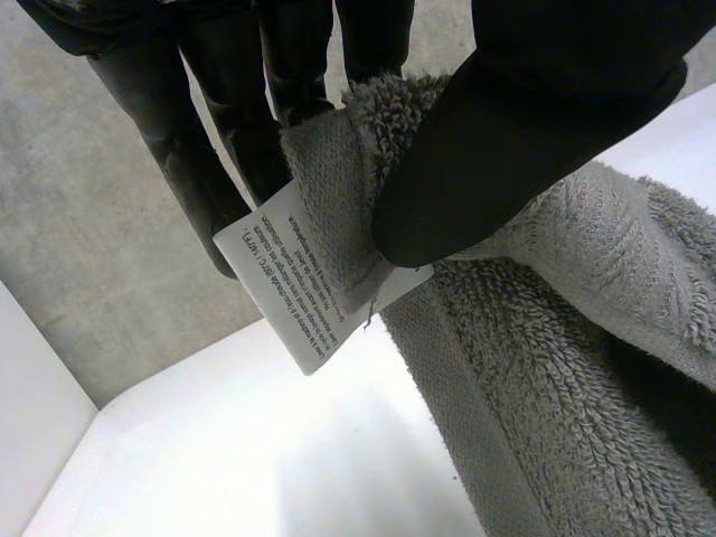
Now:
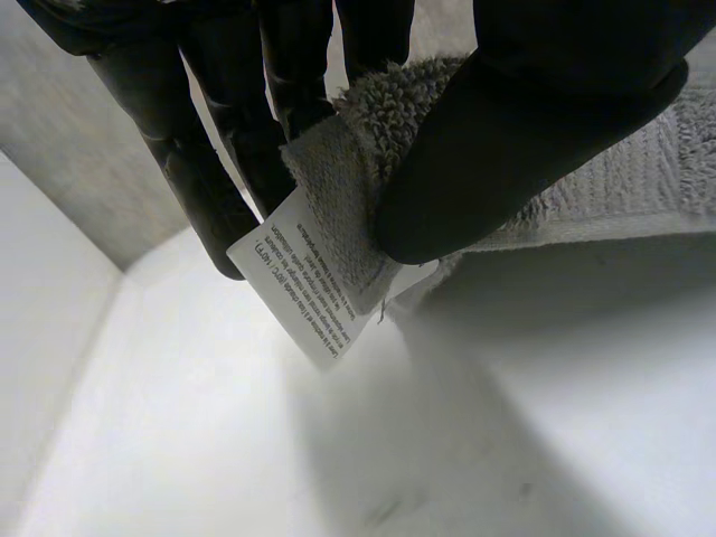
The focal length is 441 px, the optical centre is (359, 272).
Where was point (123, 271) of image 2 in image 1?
[99, 408]
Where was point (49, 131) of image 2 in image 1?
[54, 266]
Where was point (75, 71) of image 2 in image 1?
[90, 213]
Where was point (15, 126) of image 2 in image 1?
[21, 261]
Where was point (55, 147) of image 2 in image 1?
[56, 280]
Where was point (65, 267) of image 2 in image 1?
[36, 406]
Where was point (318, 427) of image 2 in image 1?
out of view
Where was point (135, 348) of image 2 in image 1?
[89, 516]
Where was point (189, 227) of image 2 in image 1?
[176, 364]
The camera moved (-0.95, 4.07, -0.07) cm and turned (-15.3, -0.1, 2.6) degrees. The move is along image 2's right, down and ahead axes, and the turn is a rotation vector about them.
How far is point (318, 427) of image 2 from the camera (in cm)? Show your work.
Match in image 1: out of view, so can't triangulate
Estimated depth ≈ 22.6 cm
